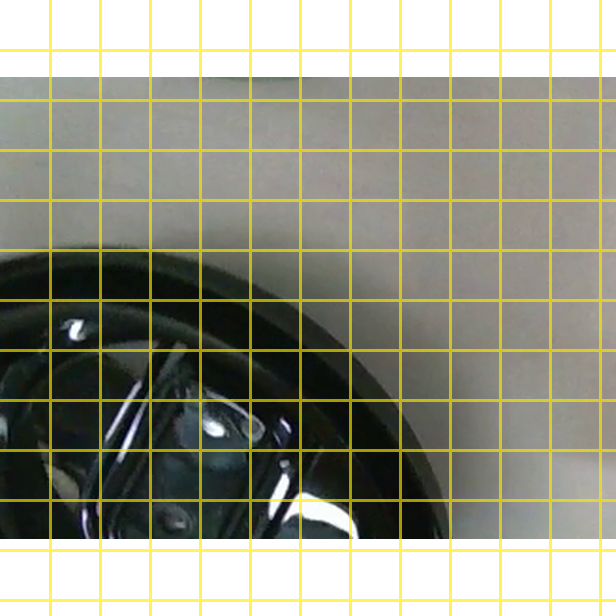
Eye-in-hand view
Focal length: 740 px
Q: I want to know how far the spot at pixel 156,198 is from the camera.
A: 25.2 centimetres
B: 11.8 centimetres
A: B
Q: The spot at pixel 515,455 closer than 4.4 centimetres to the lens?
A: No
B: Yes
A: A
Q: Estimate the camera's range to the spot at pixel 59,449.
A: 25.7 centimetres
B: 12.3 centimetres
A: B
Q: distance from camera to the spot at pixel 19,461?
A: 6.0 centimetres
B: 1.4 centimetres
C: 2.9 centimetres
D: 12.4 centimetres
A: D
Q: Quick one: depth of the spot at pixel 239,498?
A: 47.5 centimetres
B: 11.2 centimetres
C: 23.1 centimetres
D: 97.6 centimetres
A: B
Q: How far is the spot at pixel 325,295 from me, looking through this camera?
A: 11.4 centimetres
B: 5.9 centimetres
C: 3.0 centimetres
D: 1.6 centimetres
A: A
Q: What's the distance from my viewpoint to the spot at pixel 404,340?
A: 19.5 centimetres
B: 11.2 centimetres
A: B
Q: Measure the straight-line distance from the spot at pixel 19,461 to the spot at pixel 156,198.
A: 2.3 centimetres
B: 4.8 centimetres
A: B
